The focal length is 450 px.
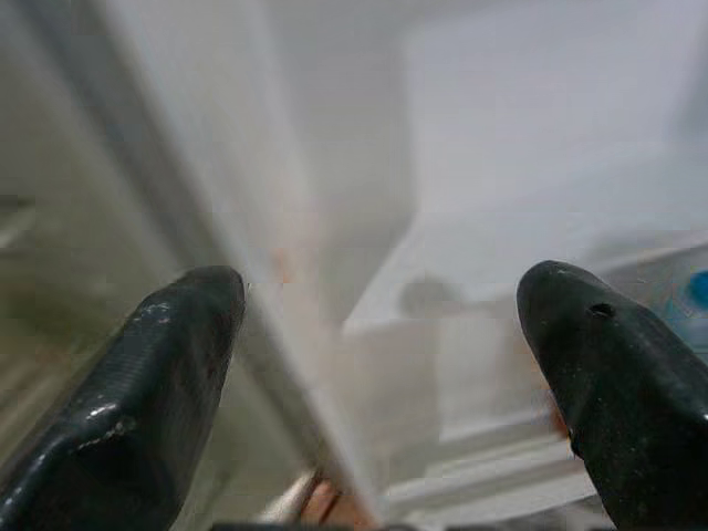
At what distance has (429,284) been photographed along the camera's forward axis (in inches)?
9.97

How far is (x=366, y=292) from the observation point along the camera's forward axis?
10.25 inches

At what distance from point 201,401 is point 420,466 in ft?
1.336

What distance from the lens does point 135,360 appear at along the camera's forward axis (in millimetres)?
62

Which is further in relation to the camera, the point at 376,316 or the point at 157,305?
the point at 376,316

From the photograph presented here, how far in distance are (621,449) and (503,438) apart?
411 millimetres

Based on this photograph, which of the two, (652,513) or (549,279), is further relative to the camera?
(549,279)

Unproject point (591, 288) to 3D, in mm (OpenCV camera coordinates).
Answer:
(43, 4, 82)

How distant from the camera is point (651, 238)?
9.66 inches

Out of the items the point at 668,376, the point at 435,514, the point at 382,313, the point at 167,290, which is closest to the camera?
the point at 668,376

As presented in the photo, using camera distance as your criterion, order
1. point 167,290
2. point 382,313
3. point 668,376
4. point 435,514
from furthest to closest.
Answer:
point 435,514
point 382,313
point 167,290
point 668,376

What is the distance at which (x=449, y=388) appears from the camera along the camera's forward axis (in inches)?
15.09

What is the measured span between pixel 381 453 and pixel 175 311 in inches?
15.17

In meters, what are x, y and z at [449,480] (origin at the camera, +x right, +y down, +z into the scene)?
(0.085, 0.199, 0.412)

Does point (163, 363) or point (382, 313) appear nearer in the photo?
point (163, 363)

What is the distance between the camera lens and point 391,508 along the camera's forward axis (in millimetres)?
394

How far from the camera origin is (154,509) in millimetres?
65

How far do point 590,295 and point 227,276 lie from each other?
71 mm

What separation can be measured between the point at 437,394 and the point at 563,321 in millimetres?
321

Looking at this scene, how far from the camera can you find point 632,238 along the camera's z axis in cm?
24.8

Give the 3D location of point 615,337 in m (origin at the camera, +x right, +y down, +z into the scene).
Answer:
(0.040, 0.011, 0.068)

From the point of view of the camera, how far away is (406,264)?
260 millimetres

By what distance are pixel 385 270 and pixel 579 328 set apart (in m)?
0.187
